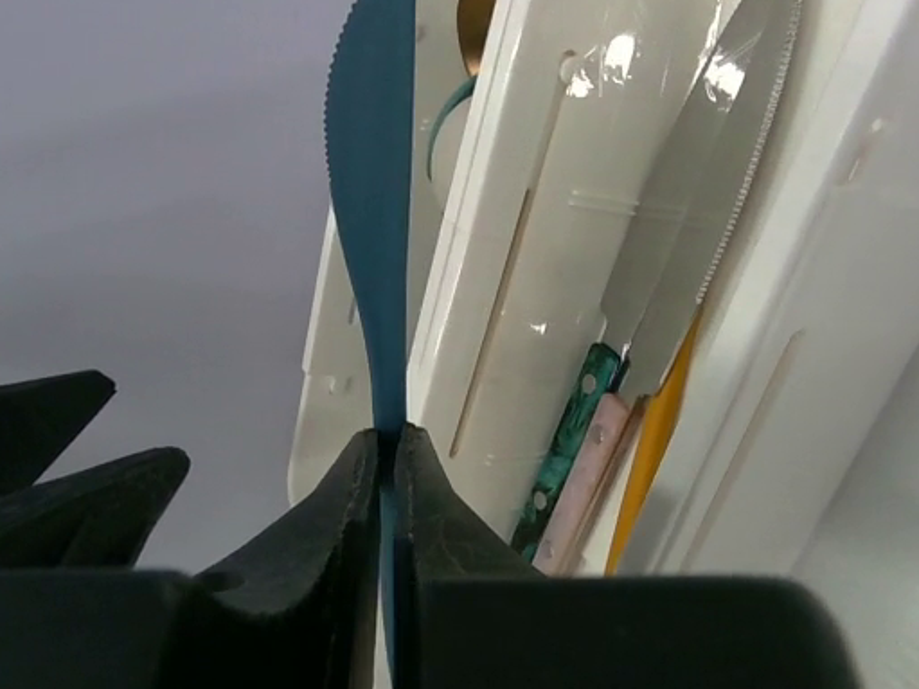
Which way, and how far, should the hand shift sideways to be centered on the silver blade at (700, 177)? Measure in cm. right 8.1 centimetres
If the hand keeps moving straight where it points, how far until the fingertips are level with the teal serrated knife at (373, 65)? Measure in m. roughly 0.030 metres
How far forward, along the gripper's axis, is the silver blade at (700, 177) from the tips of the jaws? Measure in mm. roughly 76 millimetres
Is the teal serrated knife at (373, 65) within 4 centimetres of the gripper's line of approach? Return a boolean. false
